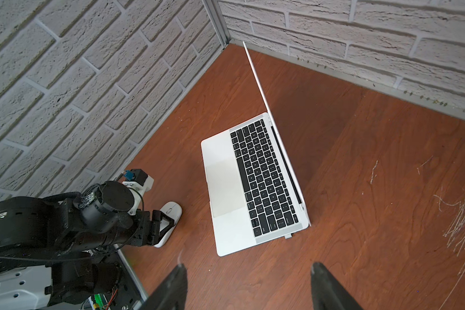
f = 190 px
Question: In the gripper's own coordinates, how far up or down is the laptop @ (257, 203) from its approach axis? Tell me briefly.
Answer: The gripper should go 19 cm down.

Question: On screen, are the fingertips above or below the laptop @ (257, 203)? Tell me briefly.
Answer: The fingertips appear below the laptop @ (257, 203) in the 2D image.

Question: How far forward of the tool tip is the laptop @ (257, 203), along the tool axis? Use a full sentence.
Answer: Along the gripper's pointing direction, the laptop @ (257, 203) lies ahead of the fingertips by 31 cm.

